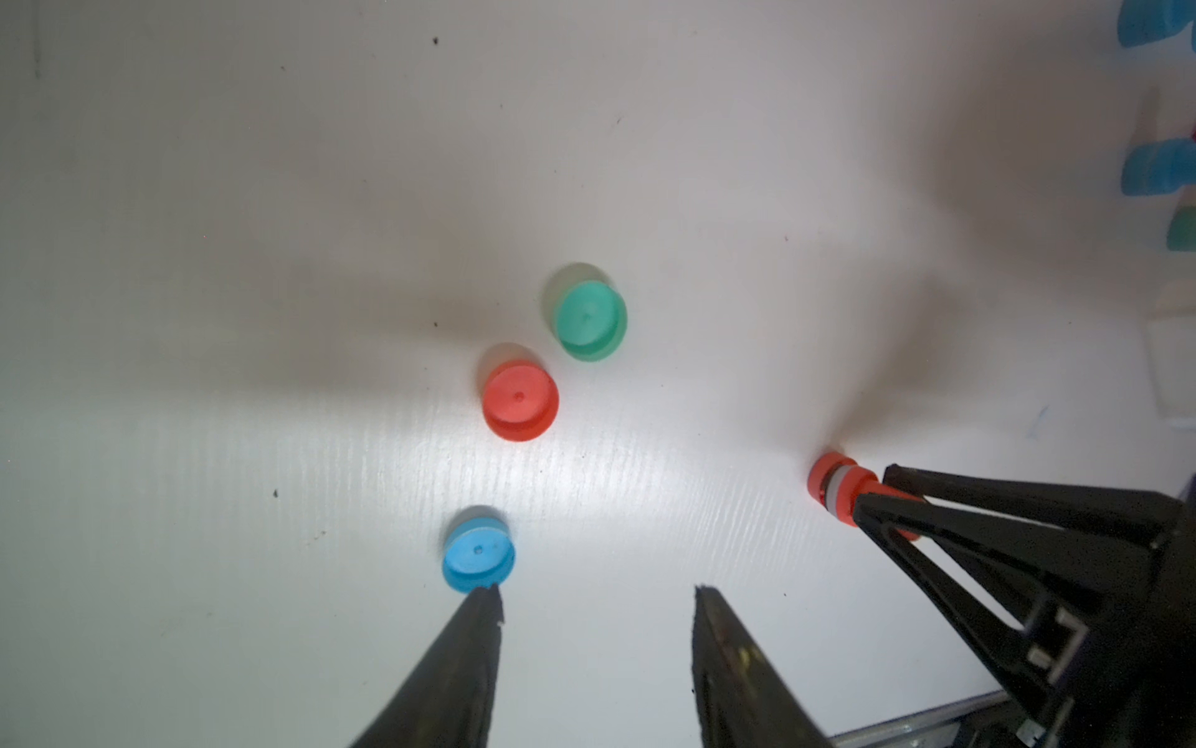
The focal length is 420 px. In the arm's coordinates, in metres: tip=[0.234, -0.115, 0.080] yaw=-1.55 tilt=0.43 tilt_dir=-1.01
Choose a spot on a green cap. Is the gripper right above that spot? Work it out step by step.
Green cap: at (590, 319)
Going straight down, the gripper lands at: (527, 468)
Offset right in the picture ≈ 0.024 m
Offset up in the picture ≈ 0.053 m
Picture right, in the arm's axes = (cos(yaw), sin(yaw)) = (cos(-1.55), sin(-1.55)) = (0.021, -1.000)
Picture up, in the arm's axes = (-sin(yaw), cos(yaw)) = (1.000, 0.021)
Move = offset right * picture right + offset up * picture up = 0.024 * (0.021, -1.000) + 0.053 * (1.000, 0.021) = (0.054, -0.023) m
Target = tip + move = (0.234, -0.115) + (0.054, -0.023) = (0.288, -0.138) m
Distance to move = sqrt(0.054^2 + (-0.023)^2) = 0.059 m
Lined up (within 0.02 m)? 0.059 >= 0.02, so no
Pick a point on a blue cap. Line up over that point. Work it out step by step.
Blue cap: at (478, 556)
Going straight down, the gripper lands at: (527, 468)
Offset right in the picture ≈ -0.021 m
Offset up in the picture ≈ -0.030 m
Picture right, in the arm's axes = (cos(yaw), sin(yaw)) = (cos(-1.55), sin(-1.55)) = (0.021, -1.000)
Picture up, in the arm's axes = (-sin(yaw), cos(yaw)) = (1.000, 0.021)
Move = offset right * picture right + offset up * picture up = -0.021 * (0.021, -1.000) + (-0.030) * (1.000, 0.021) = (-0.030, 0.020) m
Target = tip + move = (0.234, -0.115) + (-0.030, 0.020) = (0.204, -0.095) m
Distance to move = sqrt((-0.030)^2 + 0.020^2) = 0.036 m
Lined up before the move (within 0.02 m)? 0.036 >= 0.02, so no
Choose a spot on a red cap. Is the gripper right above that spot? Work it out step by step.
Red cap: at (518, 400)
Going straight down, the gripper lands at: (527, 468)
Offset right in the picture ≈ -0.002 m
Offset up in the picture ≈ 0.027 m
Picture right, in the arm's axes = (cos(yaw), sin(yaw)) = (cos(-1.55), sin(-1.55)) = (0.021, -1.000)
Picture up, in the arm's axes = (-sin(yaw), cos(yaw)) = (1.000, 0.021)
Move = offset right * picture right + offset up * picture up = -0.002 * (0.021, -1.000) + 0.027 * (1.000, 0.021) = (0.027, 0.003) m
Target = tip + move = (0.234, -0.115) + (0.027, 0.003) = (0.261, -0.112) m
Distance to move = sqrt(0.027^2 + 0.003^2) = 0.027 m
Lined up (within 0.02 m)? 0.027 >= 0.02, so no
